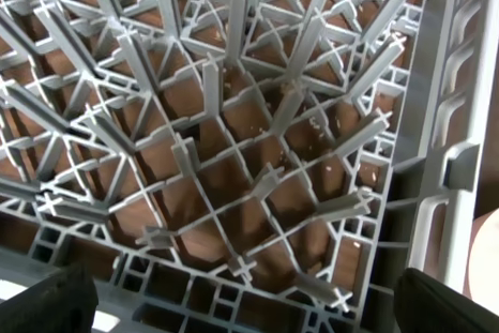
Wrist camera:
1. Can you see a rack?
Yes
